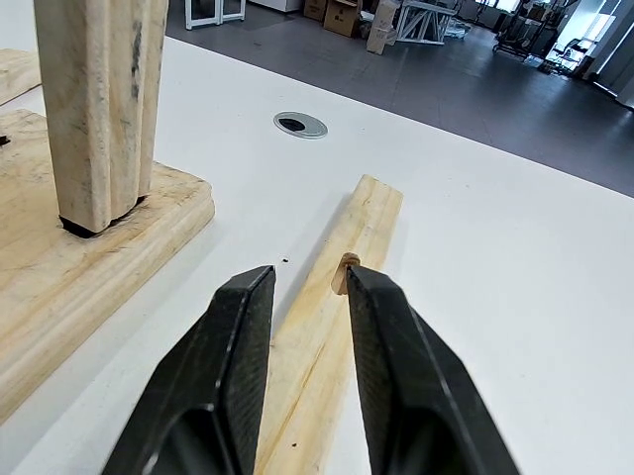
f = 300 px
### Which of the two, the spot at (283, 149) or the spot at (266, 363), is further from the camera?
spot at (283, 149)

